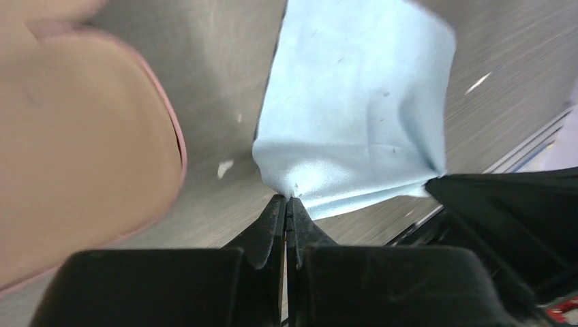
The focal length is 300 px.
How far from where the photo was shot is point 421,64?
0.194 m

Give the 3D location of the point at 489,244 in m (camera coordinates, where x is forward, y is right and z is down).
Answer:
(0.178, 0.123, 0.048)

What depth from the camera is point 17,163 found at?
99mm

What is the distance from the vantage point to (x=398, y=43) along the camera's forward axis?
173mm

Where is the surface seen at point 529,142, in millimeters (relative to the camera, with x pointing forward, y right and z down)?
(439, 363, -34)

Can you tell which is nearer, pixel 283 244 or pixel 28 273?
pixel 283 244

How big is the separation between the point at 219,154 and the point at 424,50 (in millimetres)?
148

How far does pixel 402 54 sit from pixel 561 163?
0.544 m

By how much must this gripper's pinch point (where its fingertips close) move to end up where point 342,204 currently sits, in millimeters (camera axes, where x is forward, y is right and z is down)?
(34, 36, 6)

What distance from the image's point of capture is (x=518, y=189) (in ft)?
0.540

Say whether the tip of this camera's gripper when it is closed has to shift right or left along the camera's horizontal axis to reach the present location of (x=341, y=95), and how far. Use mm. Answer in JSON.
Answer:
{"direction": "right", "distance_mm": 33}

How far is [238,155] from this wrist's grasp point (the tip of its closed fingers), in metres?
0.033

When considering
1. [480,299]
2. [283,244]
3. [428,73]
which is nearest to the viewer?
[480,299]

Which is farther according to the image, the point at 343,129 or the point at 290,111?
the point at 343,129

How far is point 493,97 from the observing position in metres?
0.289

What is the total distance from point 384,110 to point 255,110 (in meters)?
0.088

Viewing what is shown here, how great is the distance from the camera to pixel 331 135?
0.172 metres

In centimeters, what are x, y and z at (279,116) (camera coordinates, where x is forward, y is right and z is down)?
(15.1, -0.5, -2.5)

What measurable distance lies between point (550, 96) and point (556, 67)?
0.054m

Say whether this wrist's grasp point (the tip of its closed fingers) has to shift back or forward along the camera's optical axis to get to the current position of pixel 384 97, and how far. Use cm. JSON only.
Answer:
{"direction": "forward", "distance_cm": 3.4}

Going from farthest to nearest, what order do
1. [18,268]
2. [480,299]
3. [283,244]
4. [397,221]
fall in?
[397,221] → [18,268] → [283,244] → [480,299]

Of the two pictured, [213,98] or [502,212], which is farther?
[502,212]

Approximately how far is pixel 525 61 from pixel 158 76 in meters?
0.344

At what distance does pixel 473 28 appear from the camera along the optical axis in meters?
0.211

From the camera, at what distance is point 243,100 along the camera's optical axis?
13.7cm

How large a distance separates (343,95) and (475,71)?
0.150 m

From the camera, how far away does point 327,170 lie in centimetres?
16.6
